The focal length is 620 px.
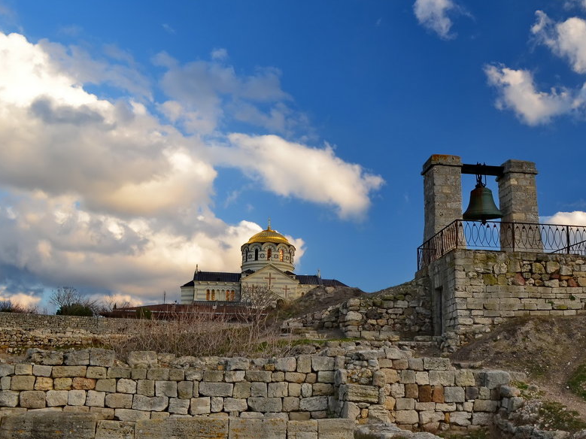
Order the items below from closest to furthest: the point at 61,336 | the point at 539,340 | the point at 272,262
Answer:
1. the point at 539,340
2. the point at 61,336
3. the point at 272,262

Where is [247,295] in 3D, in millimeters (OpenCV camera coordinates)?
(-3389, 5846, 47780)

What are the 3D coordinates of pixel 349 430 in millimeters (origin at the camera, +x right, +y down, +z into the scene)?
(837, 3104, 9100)

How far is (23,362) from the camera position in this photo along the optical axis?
1278 centimetres

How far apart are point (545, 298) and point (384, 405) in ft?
26.2

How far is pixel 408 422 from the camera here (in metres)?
12.5

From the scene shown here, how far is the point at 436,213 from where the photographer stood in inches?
761

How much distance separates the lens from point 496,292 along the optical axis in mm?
17613

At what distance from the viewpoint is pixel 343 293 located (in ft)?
83.7

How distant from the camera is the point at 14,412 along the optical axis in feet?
39.1

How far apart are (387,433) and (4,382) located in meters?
7.31

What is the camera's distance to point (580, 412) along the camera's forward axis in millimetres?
11046

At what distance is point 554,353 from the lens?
15.1 meters

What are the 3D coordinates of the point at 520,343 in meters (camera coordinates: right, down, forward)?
(5.86, 3.20, 15.62)

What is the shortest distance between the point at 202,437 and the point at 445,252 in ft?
39.4

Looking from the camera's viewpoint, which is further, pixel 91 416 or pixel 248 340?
pixel 248 340

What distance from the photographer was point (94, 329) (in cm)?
2740

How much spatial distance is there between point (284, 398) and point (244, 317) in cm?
1107

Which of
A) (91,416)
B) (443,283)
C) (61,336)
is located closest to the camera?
(91,416)

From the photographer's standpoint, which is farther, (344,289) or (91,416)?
(344,289)

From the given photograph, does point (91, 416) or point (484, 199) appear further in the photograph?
point (484, 199)

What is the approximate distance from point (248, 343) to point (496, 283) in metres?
7.32

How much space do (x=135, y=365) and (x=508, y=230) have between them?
12.1 meters
